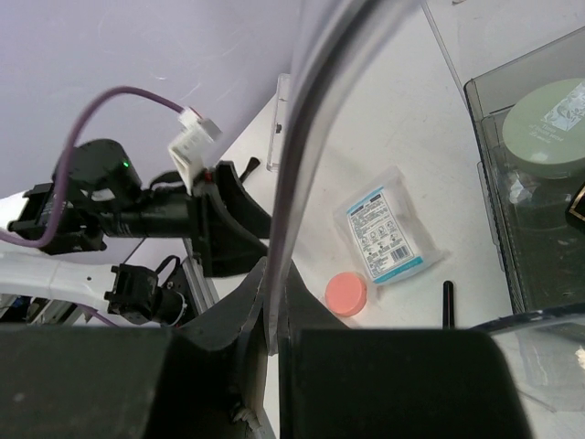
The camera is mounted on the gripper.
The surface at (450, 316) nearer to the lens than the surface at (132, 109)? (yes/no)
yes
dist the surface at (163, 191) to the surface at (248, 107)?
roughly 52 centimeters
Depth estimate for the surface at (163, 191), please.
roughly 39 centimeters
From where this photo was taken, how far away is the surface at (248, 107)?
roughly 84 centimeters
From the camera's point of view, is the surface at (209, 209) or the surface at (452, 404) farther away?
the surface at (209, 209)
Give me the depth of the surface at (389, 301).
roughly 43 centimeters
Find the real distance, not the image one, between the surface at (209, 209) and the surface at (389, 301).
roughly 24 centimeters
